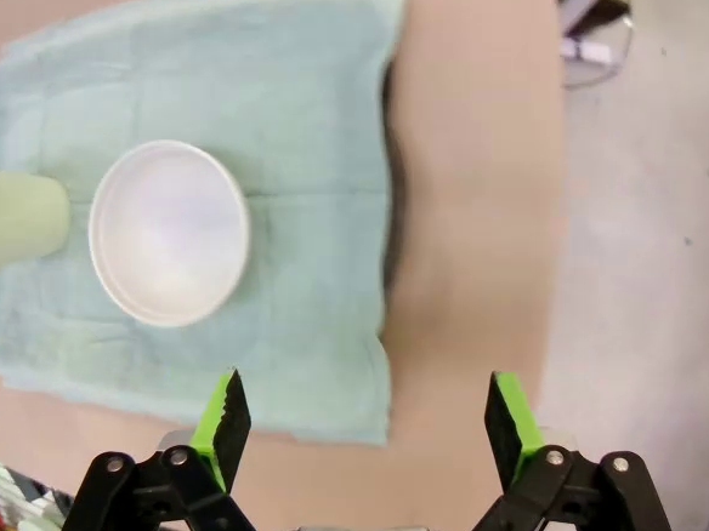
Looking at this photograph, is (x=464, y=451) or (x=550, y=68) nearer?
(x=550, y=68)

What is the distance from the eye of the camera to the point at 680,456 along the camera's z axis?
1.146 m

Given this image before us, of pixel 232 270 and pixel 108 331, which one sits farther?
pixel 108 331

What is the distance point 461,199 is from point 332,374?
14.6cm

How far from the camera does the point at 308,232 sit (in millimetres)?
291

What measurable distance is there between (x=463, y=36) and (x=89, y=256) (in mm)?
331

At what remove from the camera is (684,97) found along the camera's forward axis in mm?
1009

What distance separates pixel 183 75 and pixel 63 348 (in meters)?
0.250

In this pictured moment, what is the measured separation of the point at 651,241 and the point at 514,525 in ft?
4.278

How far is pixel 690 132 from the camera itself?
1.021m

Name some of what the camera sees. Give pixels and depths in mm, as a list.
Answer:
- mat (308, 109): 279 mm

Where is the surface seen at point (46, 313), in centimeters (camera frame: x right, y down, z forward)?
(-28.0, 4.4, 33.1)

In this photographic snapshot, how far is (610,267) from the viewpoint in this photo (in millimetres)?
1112

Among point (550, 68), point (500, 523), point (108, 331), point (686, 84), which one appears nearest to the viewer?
point (500, 523)

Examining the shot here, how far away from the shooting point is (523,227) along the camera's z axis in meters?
0.279

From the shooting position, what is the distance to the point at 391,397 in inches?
12.02

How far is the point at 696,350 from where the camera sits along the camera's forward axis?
3.605ft

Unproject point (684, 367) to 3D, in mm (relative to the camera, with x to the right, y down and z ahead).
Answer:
(1059, 332, 1111)
